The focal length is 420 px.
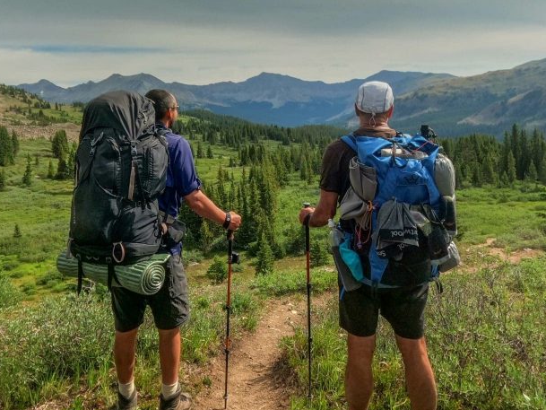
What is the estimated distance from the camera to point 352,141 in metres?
3.67

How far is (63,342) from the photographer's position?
519 cm

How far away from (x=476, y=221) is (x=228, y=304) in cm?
5631

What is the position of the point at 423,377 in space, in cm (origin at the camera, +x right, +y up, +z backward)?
(130, -149, -373)

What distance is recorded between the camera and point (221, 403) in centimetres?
521

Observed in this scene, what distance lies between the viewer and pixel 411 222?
3.48 meters

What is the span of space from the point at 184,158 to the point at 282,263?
4371cm

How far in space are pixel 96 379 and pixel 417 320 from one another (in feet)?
12.7

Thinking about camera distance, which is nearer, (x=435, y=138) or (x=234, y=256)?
(x=435, y=138)

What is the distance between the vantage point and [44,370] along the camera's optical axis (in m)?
4.93

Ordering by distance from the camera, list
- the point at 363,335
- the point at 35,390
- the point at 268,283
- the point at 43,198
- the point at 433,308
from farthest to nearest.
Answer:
the point at 43,198 → the point at 268,283 → the point at 433,308 → the point at 35,390 → the point at 363,335

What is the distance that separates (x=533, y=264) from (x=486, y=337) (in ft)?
24.3

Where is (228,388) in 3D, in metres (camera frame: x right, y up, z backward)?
(-0.61, -2.45, -5.60)

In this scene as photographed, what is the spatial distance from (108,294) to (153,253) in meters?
3.99

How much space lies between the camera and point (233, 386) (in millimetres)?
5681

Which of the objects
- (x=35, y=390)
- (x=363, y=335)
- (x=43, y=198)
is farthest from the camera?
(x=43, y=198)

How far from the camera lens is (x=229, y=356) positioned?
6.47 meters

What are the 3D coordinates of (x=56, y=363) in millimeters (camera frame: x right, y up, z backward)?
(-2694, -1973, -5097)

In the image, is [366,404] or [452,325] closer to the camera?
[366,404]

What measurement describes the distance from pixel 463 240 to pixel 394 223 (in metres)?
35.8

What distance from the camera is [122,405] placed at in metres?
4.49

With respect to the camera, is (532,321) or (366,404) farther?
(532,321)

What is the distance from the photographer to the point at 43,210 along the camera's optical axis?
225 ft
